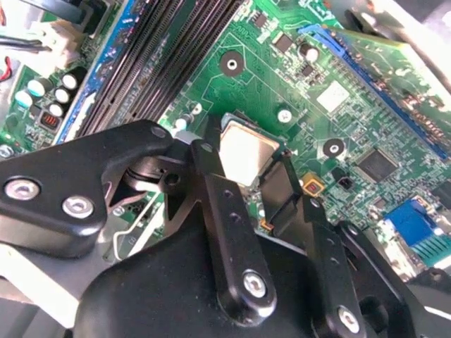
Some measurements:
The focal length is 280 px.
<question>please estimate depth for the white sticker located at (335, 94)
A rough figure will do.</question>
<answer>6in</answer>
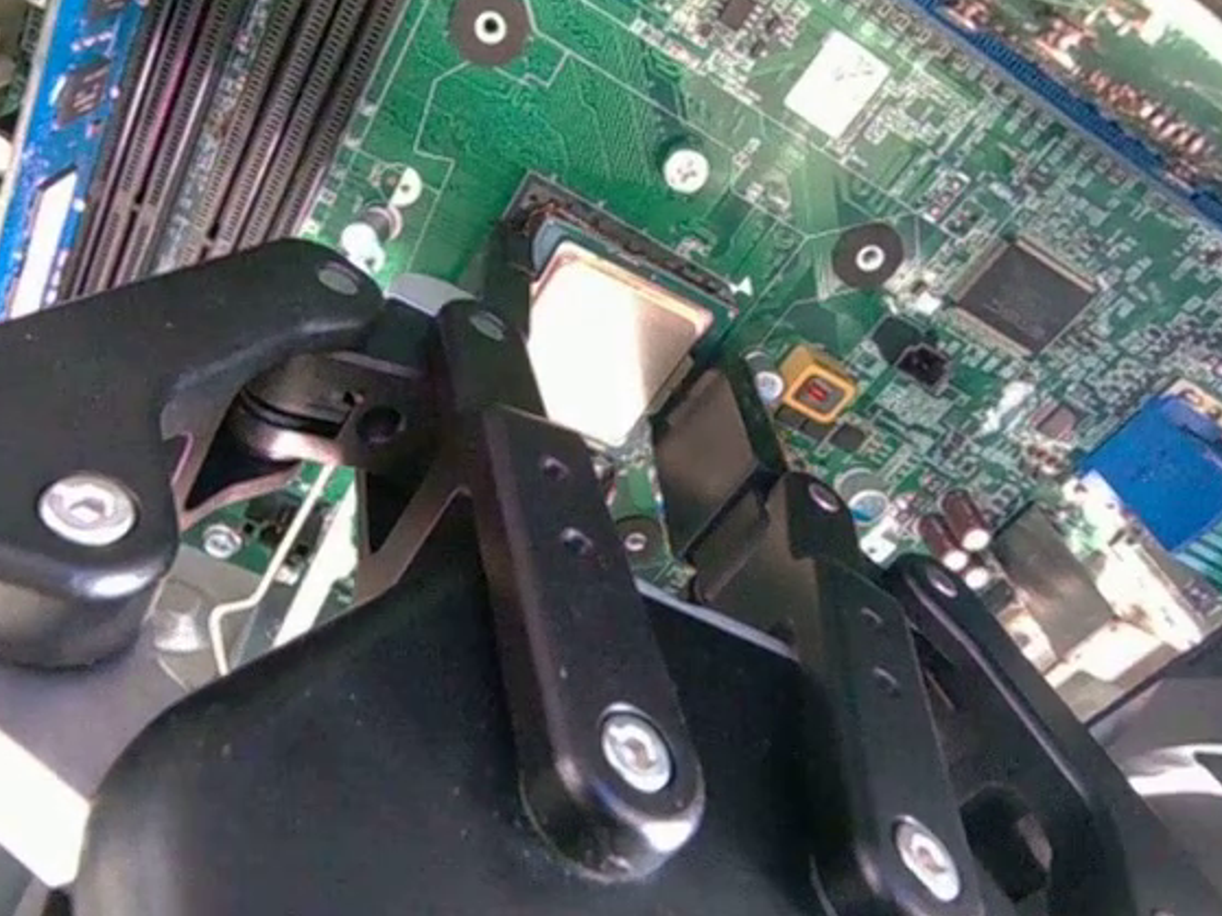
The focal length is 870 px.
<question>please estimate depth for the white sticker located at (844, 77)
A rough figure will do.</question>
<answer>5in</answer>
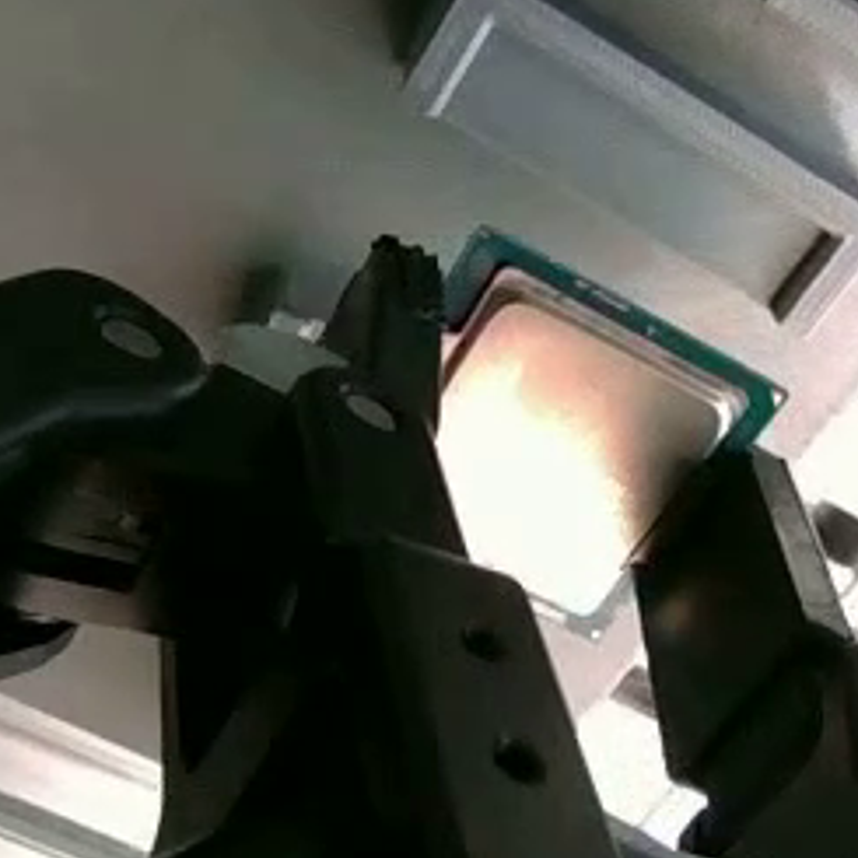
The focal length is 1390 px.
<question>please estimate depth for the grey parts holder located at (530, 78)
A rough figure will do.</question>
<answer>6in</answer>
